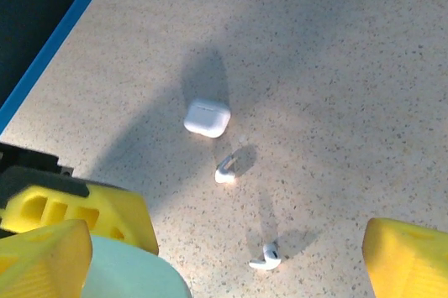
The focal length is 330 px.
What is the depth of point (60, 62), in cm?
62.4
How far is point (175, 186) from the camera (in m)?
0.40
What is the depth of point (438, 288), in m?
0.06
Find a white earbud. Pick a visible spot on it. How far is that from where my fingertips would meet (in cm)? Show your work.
Where the fingertips would meet: pixel (226, 236), depth ≈ 9.3 cm
White earbud: pixel (271, 255), depth ≈ 31.2 cm
Forward = object depth − fingertip depth = 31.2 − 9.3 = 21.9 cm
Right of the fingertips ≈ 4.7 cm
Down from the fingertips ≈ 10.0 cm
Total distance = √(forward² + right² + down²) = √(21.9² + 4.7² + 10.0²) = 24.5 cm
